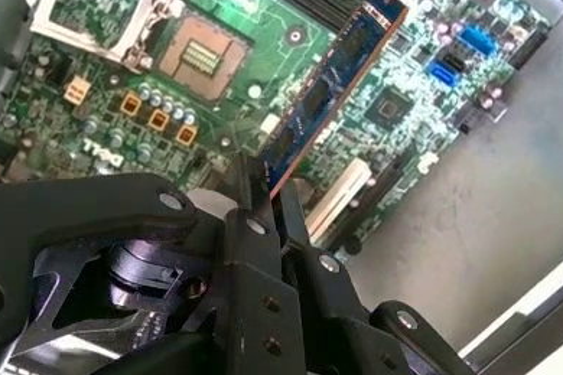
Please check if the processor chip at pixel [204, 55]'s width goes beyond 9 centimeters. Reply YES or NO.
NO.
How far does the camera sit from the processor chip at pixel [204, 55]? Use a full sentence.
The range from the camera to the processor chip at pixel [204, 55] is 32.2 centimeters.
